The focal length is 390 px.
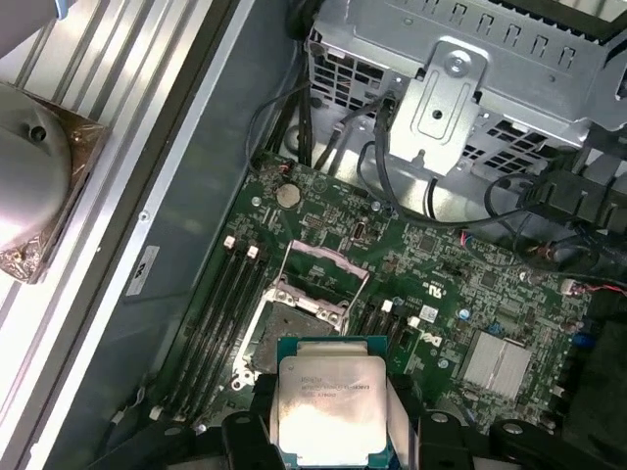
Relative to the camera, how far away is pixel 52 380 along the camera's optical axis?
6.83 inches

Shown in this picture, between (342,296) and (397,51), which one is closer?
(397,51)

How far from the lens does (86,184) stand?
0.356m

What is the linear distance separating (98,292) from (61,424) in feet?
0.202

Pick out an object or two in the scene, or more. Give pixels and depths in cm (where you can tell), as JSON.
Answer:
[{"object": "cover", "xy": [338, 259], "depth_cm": 32.4}, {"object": "cpu", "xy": [328, 406], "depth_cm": 15.2}, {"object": "socket", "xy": [294, 331]}, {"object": "drive cage", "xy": [460, 78], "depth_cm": 25.0}]

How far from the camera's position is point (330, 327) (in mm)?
316

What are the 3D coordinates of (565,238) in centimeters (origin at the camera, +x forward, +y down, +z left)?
(30.6, -0.1, -20.2)

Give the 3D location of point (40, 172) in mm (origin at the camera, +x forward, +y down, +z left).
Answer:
(316, -55, 222)

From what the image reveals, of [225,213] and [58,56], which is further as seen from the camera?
[58,56]

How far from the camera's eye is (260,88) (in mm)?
280

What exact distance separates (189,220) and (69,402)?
120 millimetres

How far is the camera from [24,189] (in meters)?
0.307

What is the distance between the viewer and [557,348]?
31.6 cm

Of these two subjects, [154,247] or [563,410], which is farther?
[563,410]

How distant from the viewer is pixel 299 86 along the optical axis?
32.1 cm

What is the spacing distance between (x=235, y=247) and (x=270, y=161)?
0.080 meters

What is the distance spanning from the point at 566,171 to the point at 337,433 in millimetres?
220

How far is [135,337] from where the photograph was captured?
24.9 centimetres
